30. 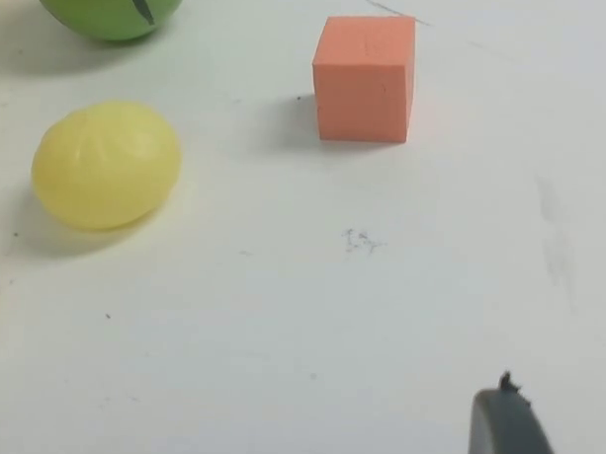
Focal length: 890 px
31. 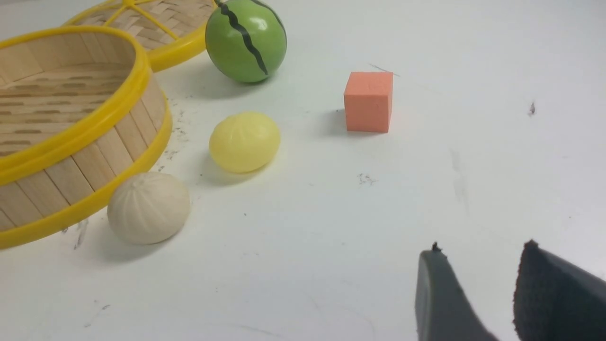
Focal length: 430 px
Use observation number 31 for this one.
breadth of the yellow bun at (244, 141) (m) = 0.053
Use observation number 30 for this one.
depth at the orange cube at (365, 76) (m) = 0.318
